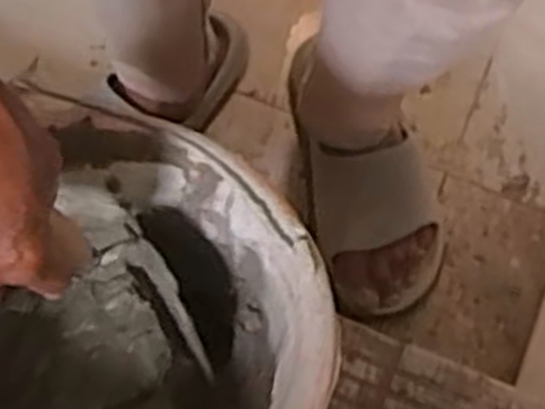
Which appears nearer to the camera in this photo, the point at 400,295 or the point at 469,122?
the point at 400,295

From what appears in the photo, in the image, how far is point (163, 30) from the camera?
75.4 cm

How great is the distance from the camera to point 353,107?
2.510 ft

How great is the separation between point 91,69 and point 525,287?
44.9 cm

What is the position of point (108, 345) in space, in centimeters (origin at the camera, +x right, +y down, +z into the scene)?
(-10.3, 8.9, 61.1)

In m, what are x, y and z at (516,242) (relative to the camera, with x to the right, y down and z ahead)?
(0.222, 0.035, 0.902)

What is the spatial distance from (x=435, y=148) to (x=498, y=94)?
0.087 meters

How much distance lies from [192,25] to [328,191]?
0.189m

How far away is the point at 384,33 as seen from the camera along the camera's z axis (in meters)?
0.663

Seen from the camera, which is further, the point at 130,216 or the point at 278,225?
the point at 130,216

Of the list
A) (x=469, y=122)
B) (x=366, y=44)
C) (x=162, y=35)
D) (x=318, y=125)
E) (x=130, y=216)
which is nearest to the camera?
(x=130, y=216)

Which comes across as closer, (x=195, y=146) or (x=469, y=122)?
(x=195, y=146)

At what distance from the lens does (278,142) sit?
925 mm

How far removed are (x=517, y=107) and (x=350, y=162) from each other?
0.204 metres

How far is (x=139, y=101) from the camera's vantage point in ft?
2.786

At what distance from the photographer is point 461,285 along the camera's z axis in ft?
2.885

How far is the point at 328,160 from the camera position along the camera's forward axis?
0.861 m

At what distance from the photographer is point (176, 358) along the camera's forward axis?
0.618m

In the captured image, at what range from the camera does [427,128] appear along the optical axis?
944mm

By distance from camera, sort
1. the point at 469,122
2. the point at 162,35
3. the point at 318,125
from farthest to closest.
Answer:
the point at 469,122 > the point at 318,125 > the point at 162,35

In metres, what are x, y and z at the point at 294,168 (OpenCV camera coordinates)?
(0.020, -0.034, 0.918)

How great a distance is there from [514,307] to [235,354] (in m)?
0.355

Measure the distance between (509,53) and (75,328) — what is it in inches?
21.95
